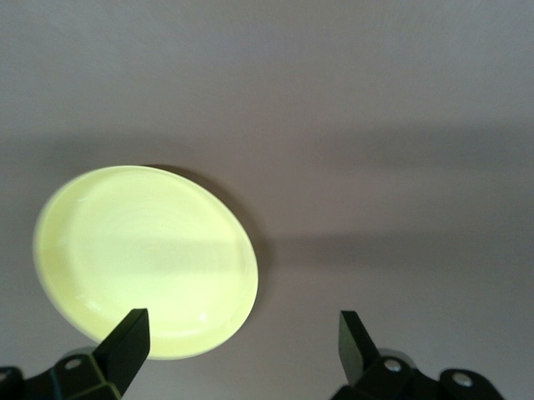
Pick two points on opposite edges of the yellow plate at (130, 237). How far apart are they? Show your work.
Real span ≈ 18.9 cm
Edge pixels: (37, 226), (256, 295)
Apparent span = √((256 - 37)² + (295 - 226)²) = 230 px
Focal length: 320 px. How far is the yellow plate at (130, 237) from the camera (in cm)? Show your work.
Depth = focal length · real span / apparent span = 320 · 18.9 / 230 = 26.3 cm
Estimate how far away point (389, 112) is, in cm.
23.2
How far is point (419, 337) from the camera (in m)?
0.30
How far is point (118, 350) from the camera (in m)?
0.12
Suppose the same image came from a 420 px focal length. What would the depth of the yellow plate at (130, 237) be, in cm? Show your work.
Depth = focal length · real span / apparent span = 420 · 18.9 / 230 = 34.5 cm
